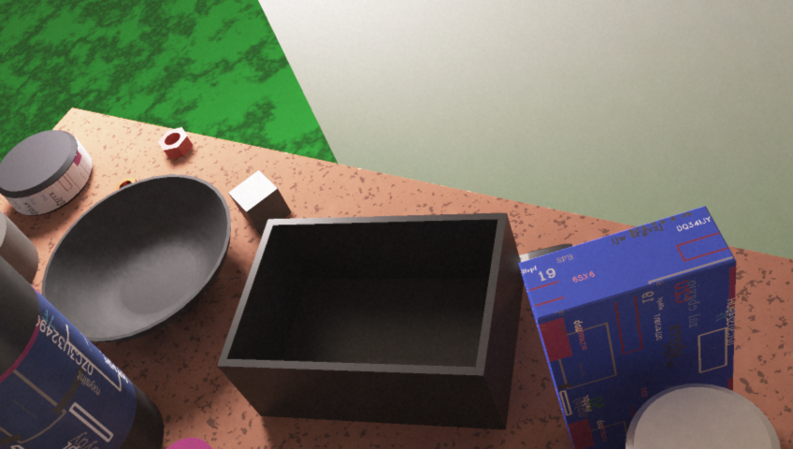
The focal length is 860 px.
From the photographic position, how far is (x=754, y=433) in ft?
1.251

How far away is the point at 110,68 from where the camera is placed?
2.567 metres

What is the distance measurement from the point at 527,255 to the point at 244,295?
0.202m

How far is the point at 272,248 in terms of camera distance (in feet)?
2.025

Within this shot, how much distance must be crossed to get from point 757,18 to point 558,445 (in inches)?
19.31

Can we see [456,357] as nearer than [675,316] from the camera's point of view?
No

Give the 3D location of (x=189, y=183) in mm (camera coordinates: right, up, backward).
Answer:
(-174, 34, -724)

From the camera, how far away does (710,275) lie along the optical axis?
1.251ft

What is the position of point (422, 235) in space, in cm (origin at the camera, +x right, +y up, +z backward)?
(1.8, -0.7, -59.4)

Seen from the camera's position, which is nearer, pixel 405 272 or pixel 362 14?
pixel 405 272

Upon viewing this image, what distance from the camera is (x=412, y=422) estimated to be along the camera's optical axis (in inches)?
22.25

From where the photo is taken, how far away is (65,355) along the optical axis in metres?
0.523

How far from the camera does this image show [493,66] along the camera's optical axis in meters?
1.030

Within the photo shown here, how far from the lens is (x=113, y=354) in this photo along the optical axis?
68.0 cm

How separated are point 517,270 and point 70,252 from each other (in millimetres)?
377

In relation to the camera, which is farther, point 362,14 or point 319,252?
point 362,14

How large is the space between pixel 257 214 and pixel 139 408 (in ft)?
0.599

